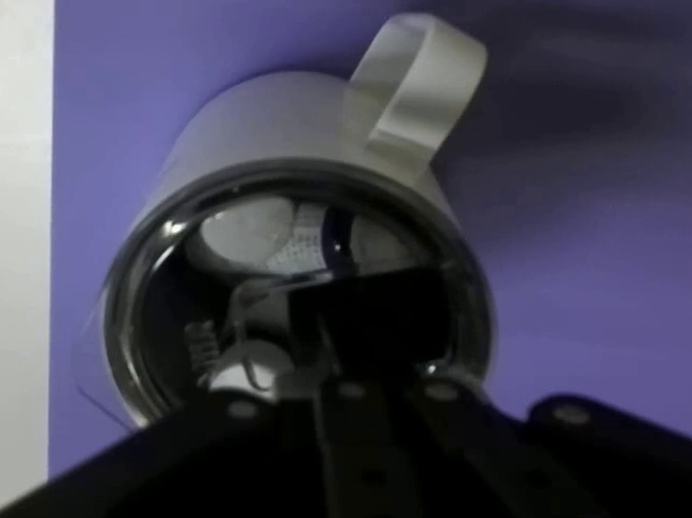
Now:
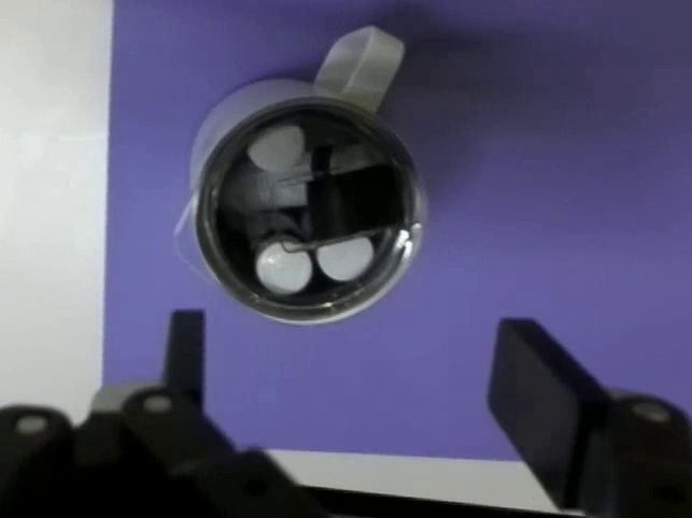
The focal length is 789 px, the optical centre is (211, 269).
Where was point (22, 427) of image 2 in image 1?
on the gripper
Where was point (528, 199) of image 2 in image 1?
[667, 264]
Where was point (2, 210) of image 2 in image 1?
out of view
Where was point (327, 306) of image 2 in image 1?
hidden
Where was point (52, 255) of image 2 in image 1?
out of view
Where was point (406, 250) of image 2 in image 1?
hidden
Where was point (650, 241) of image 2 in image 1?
out of view
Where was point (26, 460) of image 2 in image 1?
on the gripper
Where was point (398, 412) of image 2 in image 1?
out of view
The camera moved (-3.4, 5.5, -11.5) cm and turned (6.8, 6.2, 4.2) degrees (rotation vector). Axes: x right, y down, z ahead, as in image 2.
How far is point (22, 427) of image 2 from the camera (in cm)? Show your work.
Same point in image 1: it moves with the camera, so can't triangulate
Depth ~ 11.3 cm
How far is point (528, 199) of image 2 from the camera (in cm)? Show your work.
Same point in image 1: (667, 264)
Lens distortion: small
Corrected for the turn = (667, 264) rotated by (-6.8, -6.2, -4.2) degrees = (563, 327)
Disparity in y = 327 - 199 = 128 px
Pixels from centre = 327 - 269 = 58 px
Depth = (focal length * move down - pixels from centre * move ahead) / disparity = (789 * 5.5 - 58 * (-11.5)) / 128 = (4339.5 - (-667)) / 128 = 5006.5 / 128 = 39.1 cm
